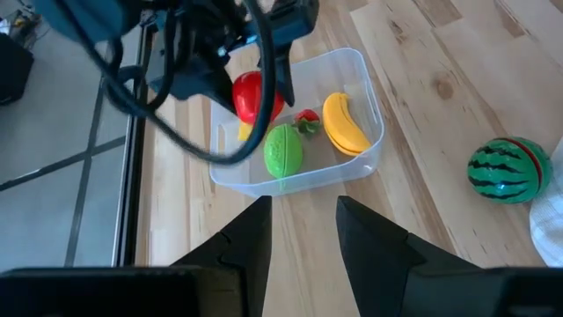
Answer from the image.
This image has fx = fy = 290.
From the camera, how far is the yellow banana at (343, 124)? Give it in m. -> roughly 0.338m
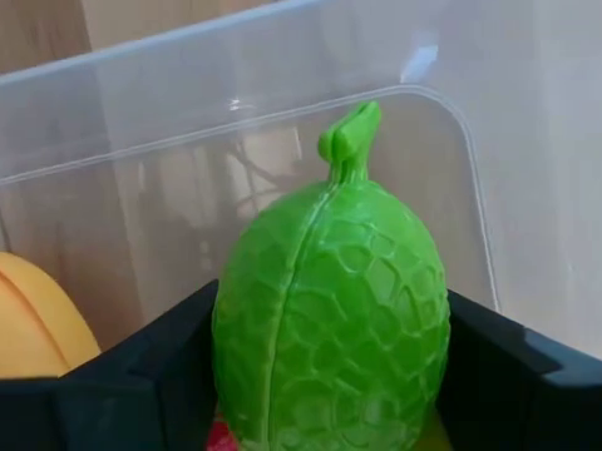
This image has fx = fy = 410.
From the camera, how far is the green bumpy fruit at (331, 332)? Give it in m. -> roughly 0.068m
